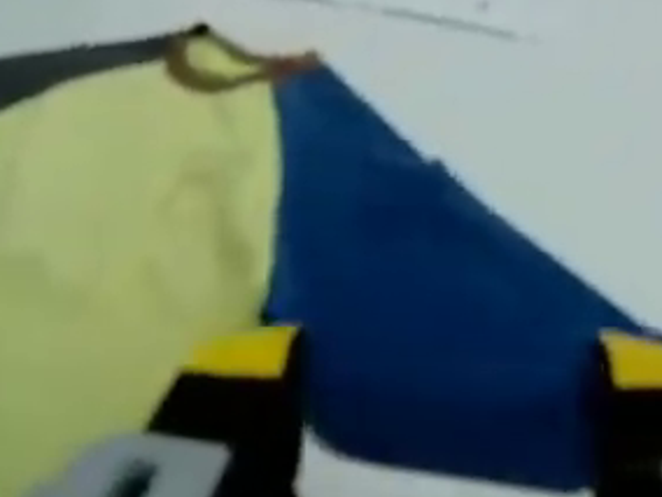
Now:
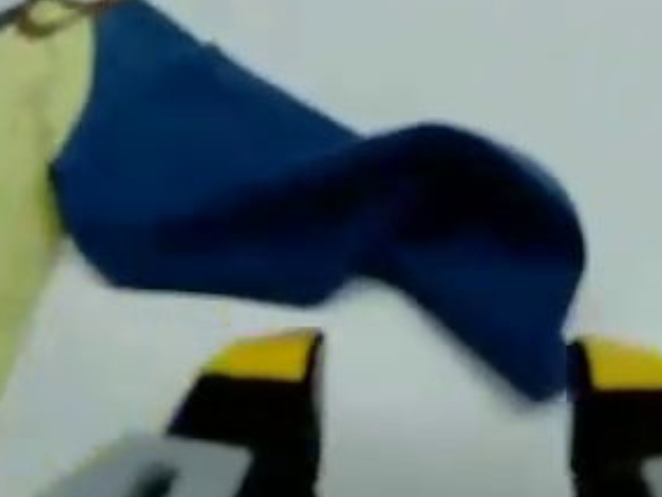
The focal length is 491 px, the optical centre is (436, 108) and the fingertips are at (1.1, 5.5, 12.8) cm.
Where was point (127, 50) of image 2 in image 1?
[321, 140]
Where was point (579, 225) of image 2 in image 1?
out of view
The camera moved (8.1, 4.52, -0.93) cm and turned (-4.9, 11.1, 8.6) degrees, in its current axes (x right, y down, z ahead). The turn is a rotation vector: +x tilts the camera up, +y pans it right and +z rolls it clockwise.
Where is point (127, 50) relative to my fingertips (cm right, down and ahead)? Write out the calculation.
In image 1: (321, 140)
Lens distortion: too large to triangulate
Depth by eye ≈ 26.2 cm
Right of the camera ≈ -19.4 cm
Down from the camera ≈ -3.7 cm
Offset = (right, down, depth) − fingertips = (-19.4, -3.7, 26.2) − (1.1, 5.5, 12.8) = (-20.5, -9.2, 13.4) cm
Would closing now pinch that exact spot? no
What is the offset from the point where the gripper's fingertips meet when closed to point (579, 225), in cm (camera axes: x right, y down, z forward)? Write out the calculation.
In image 1: out of view, so can't triangulate
Depth by eye ≈ 14.6 cm
Right of the camera ≈ 4.5 cm
Down from the camera ≈ 3.6 cm
Offset = (right, down, depth) − fingertips = (4.5, 3.6, 14.6) − (1.1, 5.5, 12.8) = (3.4, -1.9, 1.8) cm
Would closing now pinch that exact spot? no
